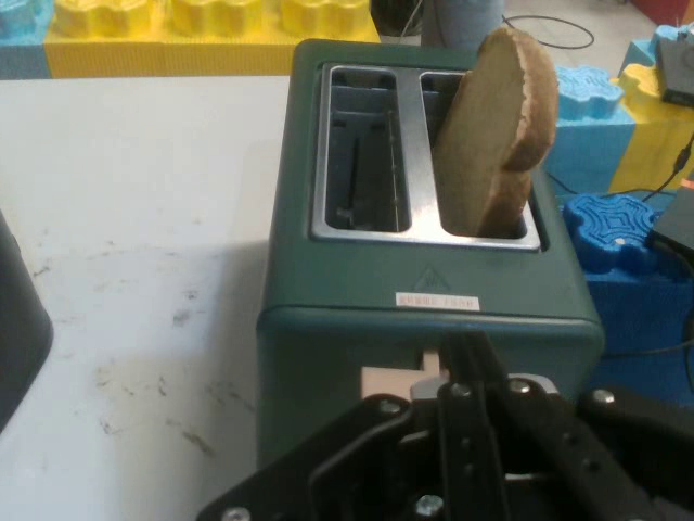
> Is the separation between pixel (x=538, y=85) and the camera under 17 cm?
no
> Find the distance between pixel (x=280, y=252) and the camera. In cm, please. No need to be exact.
25 cm
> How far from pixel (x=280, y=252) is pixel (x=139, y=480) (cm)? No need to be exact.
17 cm
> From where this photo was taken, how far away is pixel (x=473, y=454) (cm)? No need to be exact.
11 cm
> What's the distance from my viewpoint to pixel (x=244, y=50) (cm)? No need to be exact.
87 cm
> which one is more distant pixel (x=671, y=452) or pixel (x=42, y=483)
pixel (x=42, y=483)
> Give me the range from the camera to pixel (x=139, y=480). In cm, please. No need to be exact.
34 cm
